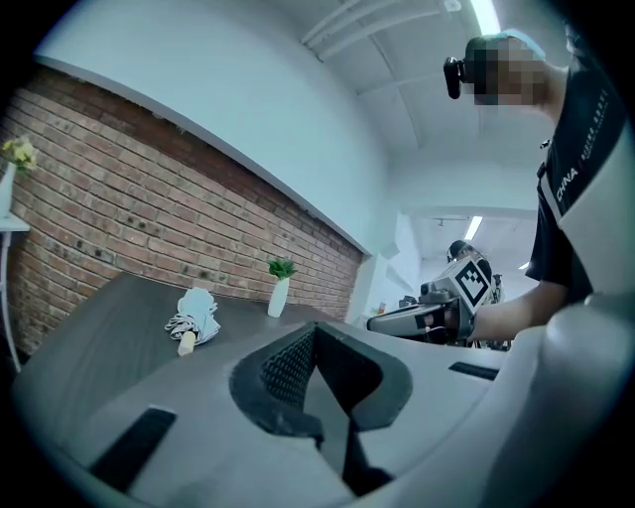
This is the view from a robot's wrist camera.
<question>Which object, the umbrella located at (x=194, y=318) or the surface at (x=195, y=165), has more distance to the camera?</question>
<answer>The surface at (x=195, y=165)</answer>
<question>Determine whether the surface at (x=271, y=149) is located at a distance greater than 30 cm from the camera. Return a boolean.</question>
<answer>True</answer>
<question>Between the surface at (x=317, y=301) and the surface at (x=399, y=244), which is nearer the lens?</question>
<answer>The surface at (x=317, y=301)</answer>
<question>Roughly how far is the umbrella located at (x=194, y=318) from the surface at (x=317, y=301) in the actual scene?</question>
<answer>About 106.1 cm</answer>
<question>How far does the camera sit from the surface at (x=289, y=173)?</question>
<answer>About 77.9 cm</answer>
